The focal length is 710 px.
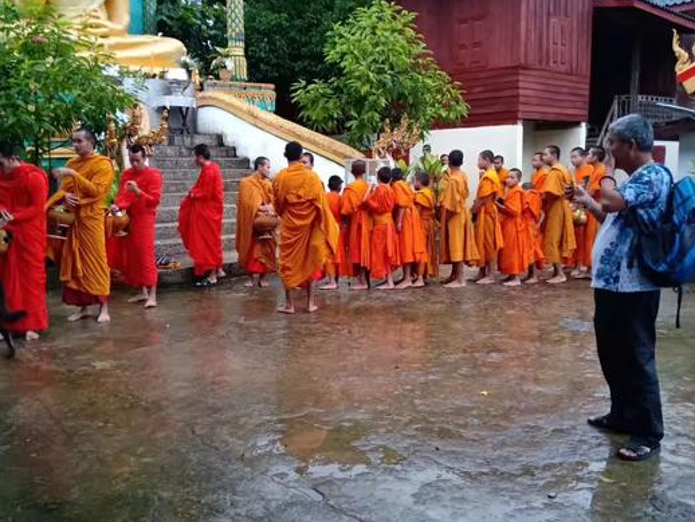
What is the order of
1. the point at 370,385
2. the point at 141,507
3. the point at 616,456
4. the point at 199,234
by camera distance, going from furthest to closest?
the point at 199,234 > the point at 370,385 > the point at 616,456 > the point at 141,507

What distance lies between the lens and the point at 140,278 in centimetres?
715

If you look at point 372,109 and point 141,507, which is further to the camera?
point 372,109

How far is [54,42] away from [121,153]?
218 cm

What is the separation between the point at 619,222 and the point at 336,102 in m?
8.40

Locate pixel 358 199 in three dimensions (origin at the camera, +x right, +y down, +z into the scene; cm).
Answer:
(13, -71, 813)

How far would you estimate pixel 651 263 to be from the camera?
3.45 m

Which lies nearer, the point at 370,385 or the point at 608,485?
the point at 608,485

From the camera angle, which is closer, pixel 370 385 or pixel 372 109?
pixel 370 385

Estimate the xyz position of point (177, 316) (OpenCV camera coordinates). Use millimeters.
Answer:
(-1620, 524, 6761)

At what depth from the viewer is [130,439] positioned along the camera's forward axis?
12.3 ft

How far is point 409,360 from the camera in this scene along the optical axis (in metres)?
5.26

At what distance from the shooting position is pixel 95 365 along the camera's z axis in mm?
5114

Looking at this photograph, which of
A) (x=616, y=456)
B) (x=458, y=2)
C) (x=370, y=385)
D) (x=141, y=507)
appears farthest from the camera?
(x=458, y=2)

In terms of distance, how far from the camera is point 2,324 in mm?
5196

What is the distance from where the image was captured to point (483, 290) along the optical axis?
8261 mm

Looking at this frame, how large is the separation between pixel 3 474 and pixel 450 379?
276 centimetres

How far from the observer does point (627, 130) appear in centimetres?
356

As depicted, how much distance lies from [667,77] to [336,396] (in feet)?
60.9

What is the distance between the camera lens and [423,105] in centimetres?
1146

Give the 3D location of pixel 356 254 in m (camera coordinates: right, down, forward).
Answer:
(0.10, -0.08, 8.23)

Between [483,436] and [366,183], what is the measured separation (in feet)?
16.3

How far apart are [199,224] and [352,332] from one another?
9.08 ft
